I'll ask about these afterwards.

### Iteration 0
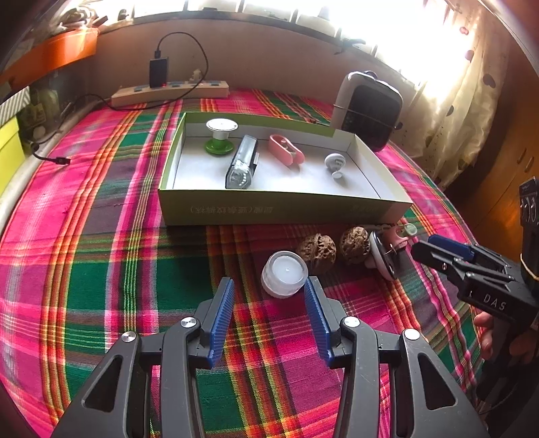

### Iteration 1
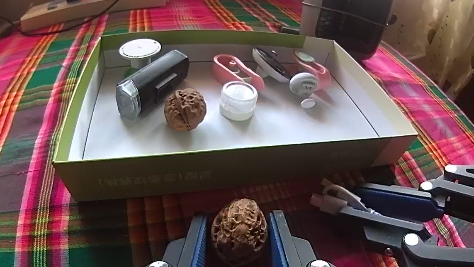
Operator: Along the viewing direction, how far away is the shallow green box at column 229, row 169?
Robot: 13.2 centimeters
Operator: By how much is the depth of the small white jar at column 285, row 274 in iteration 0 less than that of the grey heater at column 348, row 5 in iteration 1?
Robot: 12.5 centimeters
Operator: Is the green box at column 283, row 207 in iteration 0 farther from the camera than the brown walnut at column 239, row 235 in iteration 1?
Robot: yep
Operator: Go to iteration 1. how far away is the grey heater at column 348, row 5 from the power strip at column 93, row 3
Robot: 36.2 centimeters
